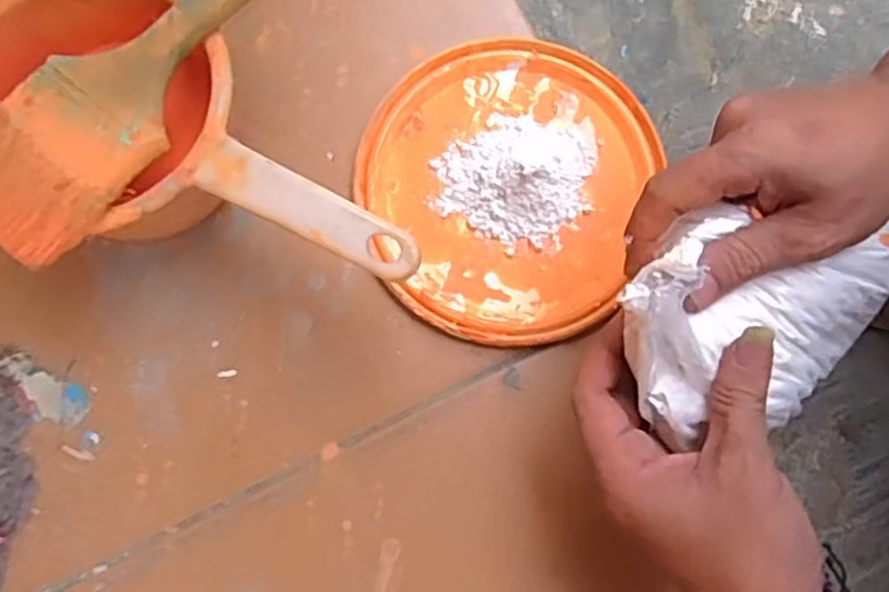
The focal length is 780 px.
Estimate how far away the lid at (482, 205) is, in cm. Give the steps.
Opposite edges: (352, 168), (662, 168)
Physical size ≈ 17.6 cm
Size in the image = 662 - 352 = 310 px
Depth = focal length · physical size / size in the image = 780 · 17.6 / 310 = 44.3 cm
